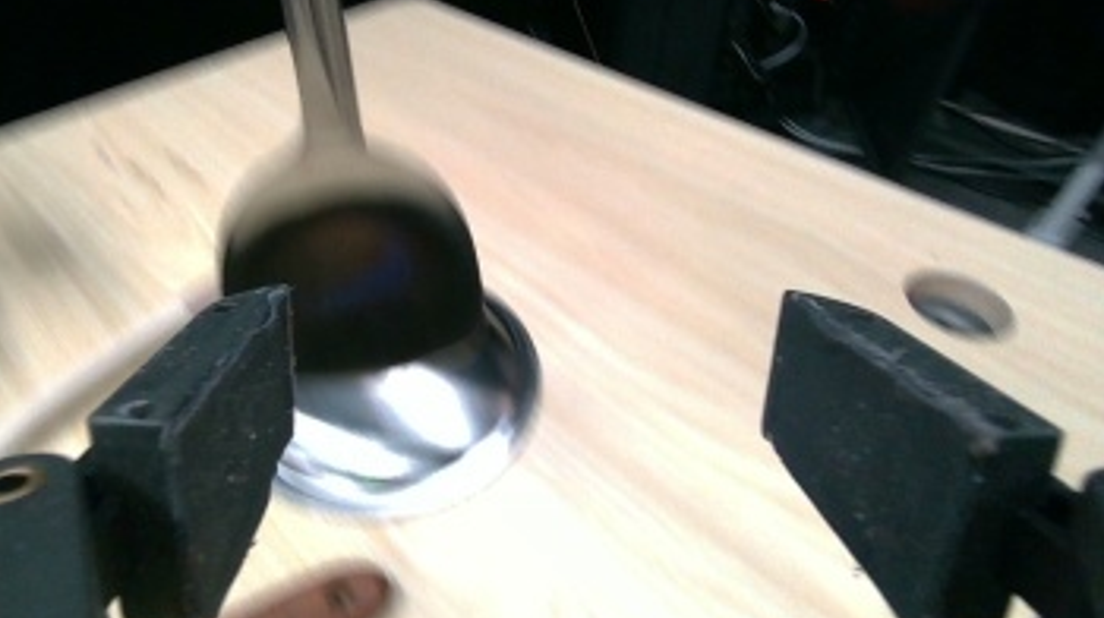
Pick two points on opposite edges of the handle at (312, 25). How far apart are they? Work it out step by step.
Real span ≈ 1.6 cm
Edges: (289, 29), (342, 20)
Apparent span = √((342 − 289)² + (29 − 20)²) = 54 px
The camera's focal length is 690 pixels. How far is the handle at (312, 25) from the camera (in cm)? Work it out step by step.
Distance from the camera = focal length × real span / apparent span = 690 × 1.6 / 54 = 20.4 cm
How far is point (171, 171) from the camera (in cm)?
46.6
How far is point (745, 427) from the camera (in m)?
0.300
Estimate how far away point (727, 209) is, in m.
0.417
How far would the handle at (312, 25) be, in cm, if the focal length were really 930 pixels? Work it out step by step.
Distance from the camera = focal length × real span / apparent span = 930 × 1.6 / 54 = 27.6 cm
